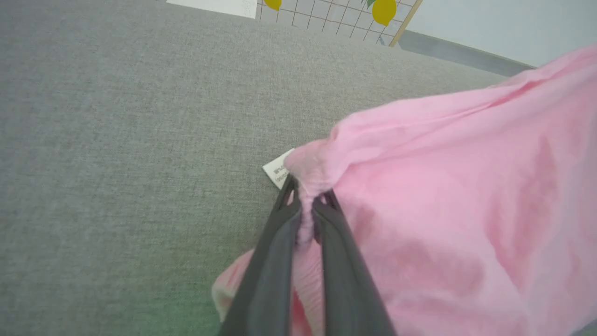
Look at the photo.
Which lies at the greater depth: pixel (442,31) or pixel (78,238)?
pixel (442,31)

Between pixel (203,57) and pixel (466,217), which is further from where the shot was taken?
pixel (203,57)

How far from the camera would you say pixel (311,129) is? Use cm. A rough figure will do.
16

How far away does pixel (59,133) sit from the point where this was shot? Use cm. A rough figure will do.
12

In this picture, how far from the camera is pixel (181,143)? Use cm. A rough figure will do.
13

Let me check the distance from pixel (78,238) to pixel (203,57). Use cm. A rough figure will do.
14

